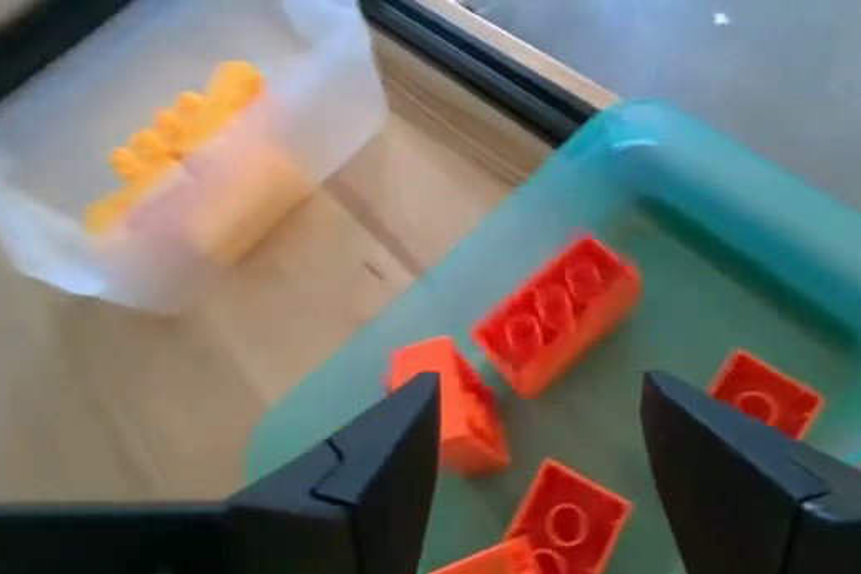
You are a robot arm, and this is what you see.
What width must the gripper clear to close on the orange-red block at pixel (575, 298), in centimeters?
3.4 centimeters.

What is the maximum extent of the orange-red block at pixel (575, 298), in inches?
2.5 inches.

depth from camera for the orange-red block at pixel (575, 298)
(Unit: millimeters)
208 millimeters.

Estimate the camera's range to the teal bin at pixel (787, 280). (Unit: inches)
8.0 inches.

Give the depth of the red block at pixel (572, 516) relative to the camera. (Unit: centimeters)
17.7 centimeters.

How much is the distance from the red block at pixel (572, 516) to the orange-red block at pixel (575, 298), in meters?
0.078 meters.

